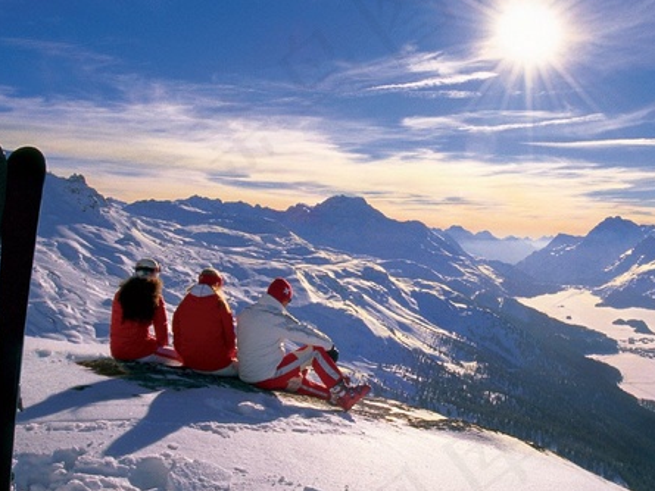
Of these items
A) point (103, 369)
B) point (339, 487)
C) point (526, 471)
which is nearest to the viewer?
point (339, 487)

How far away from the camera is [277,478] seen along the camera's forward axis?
5.49 metres

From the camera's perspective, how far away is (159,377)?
9417 millimetres

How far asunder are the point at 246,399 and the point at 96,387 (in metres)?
2.28

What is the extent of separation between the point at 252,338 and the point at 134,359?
2.28 metres

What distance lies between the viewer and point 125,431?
6.35 meters

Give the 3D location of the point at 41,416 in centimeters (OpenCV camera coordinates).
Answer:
(-350, 215, 665)

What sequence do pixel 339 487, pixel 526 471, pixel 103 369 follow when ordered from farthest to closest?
pixel 103 369 → pixel 526 471 → pixel 339 487

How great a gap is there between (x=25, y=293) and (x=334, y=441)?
4919mm

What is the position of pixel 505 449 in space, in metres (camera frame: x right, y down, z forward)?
(3.35, 3.86, 9.56)

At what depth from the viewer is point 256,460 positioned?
233 inches

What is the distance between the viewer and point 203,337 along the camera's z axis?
10040 mm

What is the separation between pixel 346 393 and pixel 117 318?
4584 millimetres

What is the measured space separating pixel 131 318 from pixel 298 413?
12.2ft

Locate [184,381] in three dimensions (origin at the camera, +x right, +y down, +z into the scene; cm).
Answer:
(-248, 244, 936)

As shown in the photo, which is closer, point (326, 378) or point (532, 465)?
point (532, 465)

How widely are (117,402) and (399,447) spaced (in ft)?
13.5

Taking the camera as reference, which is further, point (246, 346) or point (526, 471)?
point (246, 346)

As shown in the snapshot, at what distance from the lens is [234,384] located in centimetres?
985

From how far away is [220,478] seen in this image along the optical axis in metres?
5.26

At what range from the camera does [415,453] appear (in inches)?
294

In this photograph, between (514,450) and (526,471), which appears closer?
(526,471)

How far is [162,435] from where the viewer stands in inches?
251
